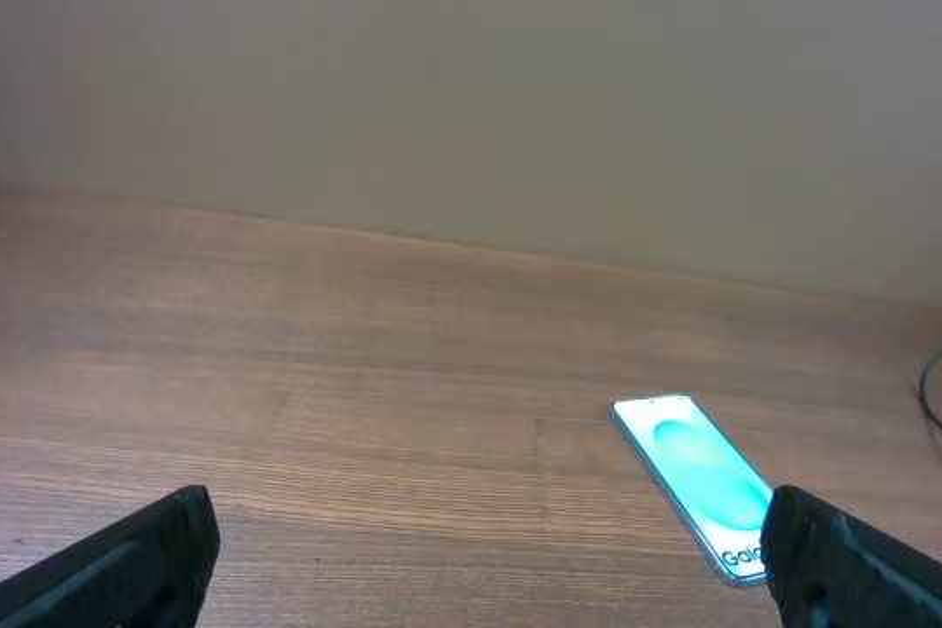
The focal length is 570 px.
How much left-right adjustment before the fingers are lined up with the phone seen at (717, 491)?
About 0.135m right, I think.
Moving forward 0.08m along where it's aimed, does the hand stay short of the phone seen at (717, 491)? Write 1 for yes and 0 for no.
1
